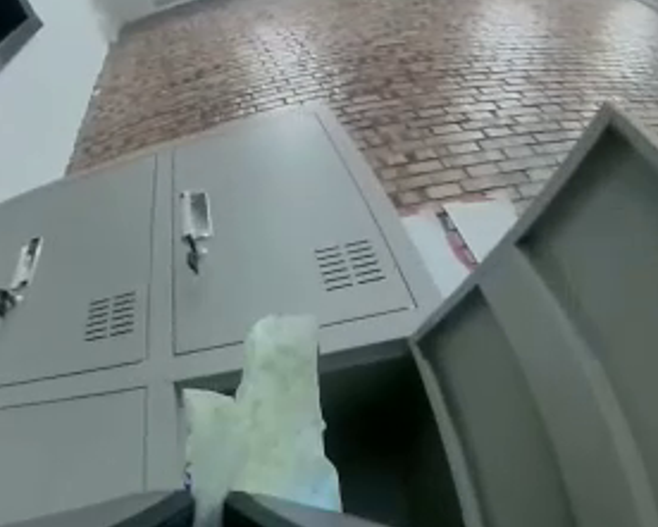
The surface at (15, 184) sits 91.2 cm from the camera.
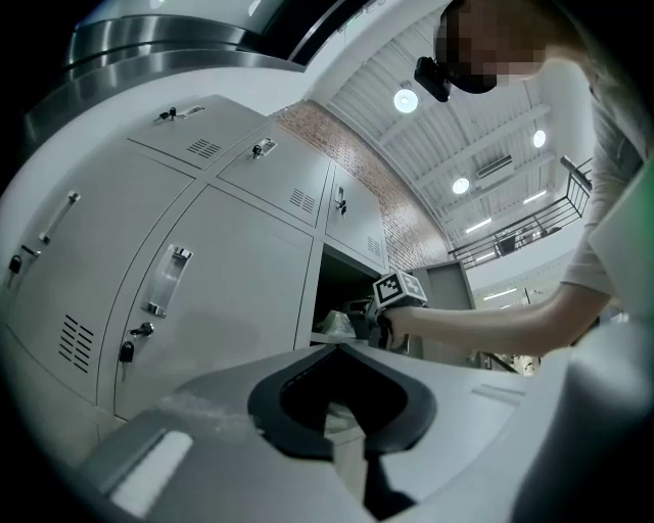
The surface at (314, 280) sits 31.7 cm from the camera.
